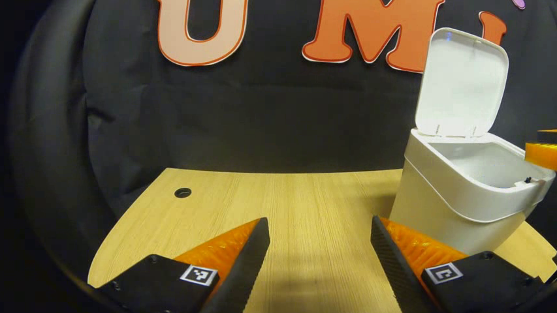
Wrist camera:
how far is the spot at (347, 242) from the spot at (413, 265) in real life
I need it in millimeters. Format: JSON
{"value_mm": 394}

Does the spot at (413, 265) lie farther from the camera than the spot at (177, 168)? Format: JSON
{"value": false}

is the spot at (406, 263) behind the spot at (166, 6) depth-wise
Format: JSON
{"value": false}

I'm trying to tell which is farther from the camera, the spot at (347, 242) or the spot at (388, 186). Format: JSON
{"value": "spot at (388, 186)"}

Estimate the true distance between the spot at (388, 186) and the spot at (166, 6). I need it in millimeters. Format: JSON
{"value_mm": 864}

